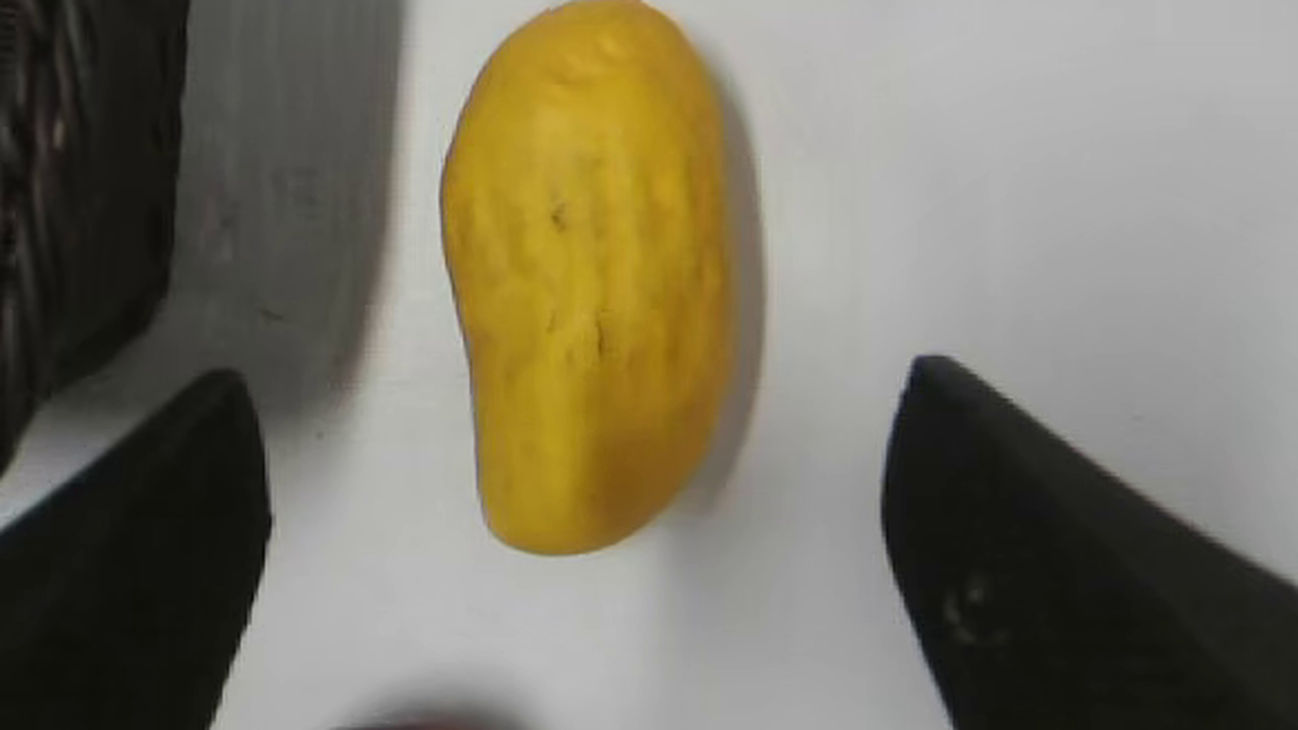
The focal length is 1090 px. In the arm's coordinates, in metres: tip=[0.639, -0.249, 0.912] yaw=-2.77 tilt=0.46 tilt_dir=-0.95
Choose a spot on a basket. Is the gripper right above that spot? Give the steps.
Basket: at (63, 230)
Spot straight below the gripper: (622, 381)
Gap right in the picture ≈ -0.089 m
Gap up in the picture ≈ 0.027 m
Picture right, in the arm's axes = (cos(yaw), sin(yaw)) = (cos(-2.77), sin(-2.77)) = (-0.932, -0.363)
Picture up, in the arm's axes = (-sin(yaw), cos(yaw)) = (0.363, -0.932)
Move = gap right × picture right + gap up × picture up = -0.089 × (-0.932, -0.363) + 0.027 × (0.363, -0.932) = (0.093, 0.007) m
New position = tip + move = (0.639, -0.249) + (0.093, 0.007) = (0.732, -0.242) m
Distance to move = √(0.093² + 0.007²) = 0.093 m
Lined up (within 0.02 m)? 0.093 ≥ 0.02, so no
